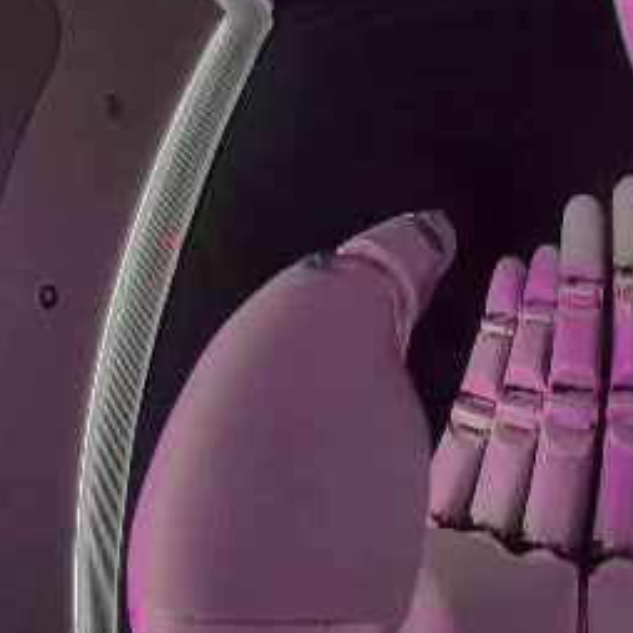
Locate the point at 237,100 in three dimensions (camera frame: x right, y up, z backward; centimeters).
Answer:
(-38.4, 77.0, -143.5)

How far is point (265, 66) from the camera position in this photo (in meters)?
1.38

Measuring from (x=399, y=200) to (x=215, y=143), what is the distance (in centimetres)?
98.7

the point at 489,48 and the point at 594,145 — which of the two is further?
the point at 489,48

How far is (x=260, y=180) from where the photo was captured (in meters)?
1.12

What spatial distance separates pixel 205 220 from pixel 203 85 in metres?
0.52

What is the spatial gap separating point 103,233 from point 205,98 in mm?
614

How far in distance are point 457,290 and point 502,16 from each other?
65.8 cm

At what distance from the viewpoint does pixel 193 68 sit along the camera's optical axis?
1343mm

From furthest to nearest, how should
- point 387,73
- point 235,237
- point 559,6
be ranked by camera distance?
point 235,237 > point 387,73 > point 559,6

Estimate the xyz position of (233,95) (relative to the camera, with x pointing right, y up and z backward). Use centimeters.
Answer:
(-40.8, 78.7, -142.7)

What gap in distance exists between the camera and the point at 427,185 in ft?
2.34

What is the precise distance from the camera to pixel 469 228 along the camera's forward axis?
2.055 ft

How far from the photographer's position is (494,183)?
2.006 feet

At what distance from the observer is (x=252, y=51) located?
146.5 centimetres

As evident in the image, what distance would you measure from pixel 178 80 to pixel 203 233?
0.58m

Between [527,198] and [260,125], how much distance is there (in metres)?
1.00

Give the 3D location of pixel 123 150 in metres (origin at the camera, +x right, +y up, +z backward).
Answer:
(-0.782, 0.511, -1.204)

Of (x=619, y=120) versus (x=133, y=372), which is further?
(x=133, y=372)

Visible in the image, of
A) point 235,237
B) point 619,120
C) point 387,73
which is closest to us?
point 619,120

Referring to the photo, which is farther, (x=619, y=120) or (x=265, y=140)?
(x=265, y=140)

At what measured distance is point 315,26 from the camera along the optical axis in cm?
122.7

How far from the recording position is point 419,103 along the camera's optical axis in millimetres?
784
